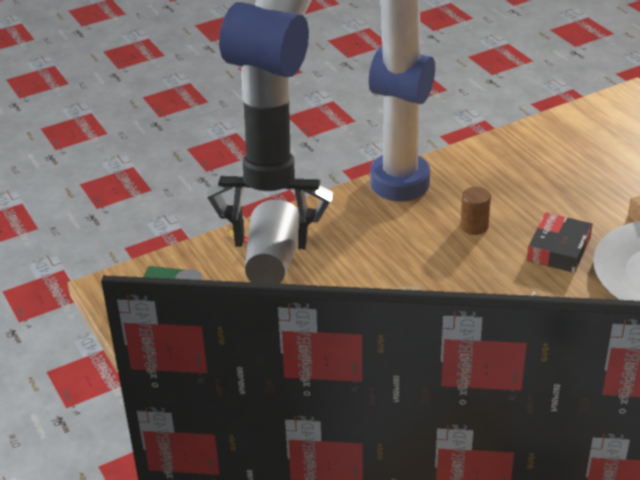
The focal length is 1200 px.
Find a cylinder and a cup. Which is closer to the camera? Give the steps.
Cylinder: at (475, 210), depth: about 171.1 cm
Cup: at (271, 241), depth: about 140.8 cm
Compare the depths: 140.8 < 171.1
Closer: cup
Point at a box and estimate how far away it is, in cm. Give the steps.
Position in the image: (559, 242)
Edge pixels: (533, 235), (585, 248)
Apparent size = sqrt((585 - 533)^2 + (248 - 235)^2) = 54 px
True size: about 7.5 cm
Depth = focal length * true size / apparent size = 1200 * 7.5 / 54 = 166.7 cm
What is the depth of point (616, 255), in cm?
168.1
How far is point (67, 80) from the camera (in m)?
3.40
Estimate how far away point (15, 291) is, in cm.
269.7
